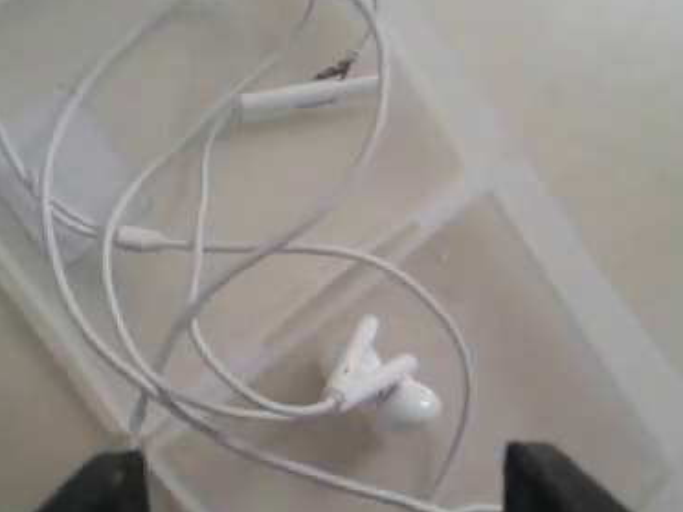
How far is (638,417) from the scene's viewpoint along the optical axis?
9.17 inches

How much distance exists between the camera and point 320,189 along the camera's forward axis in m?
0.213

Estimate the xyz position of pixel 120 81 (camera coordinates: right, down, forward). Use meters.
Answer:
(-0.049, -0.039, 0.200)

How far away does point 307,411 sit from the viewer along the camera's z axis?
202mm

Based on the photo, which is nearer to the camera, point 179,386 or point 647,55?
point 179,386

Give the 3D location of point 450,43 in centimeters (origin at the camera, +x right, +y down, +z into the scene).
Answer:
(2.7, -5.4, 23.0)

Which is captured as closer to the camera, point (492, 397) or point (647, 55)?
point (492, 397)

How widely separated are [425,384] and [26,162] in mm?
103

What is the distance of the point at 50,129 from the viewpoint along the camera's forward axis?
0.634 feet

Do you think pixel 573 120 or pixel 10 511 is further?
pixel 573 120

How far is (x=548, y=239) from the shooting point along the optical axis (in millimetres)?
232

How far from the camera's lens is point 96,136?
0.196 m

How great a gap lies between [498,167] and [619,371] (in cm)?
6.1

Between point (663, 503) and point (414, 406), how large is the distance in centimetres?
7.4

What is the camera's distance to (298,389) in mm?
204

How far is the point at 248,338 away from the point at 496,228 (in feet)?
0.228

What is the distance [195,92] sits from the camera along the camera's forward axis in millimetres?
205

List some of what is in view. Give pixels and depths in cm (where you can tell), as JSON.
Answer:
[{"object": "earbuds", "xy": [382, 389], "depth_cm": 21.0}, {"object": "cable", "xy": [309, 94]}, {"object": "case", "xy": [593, 351], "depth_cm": 23.1}]
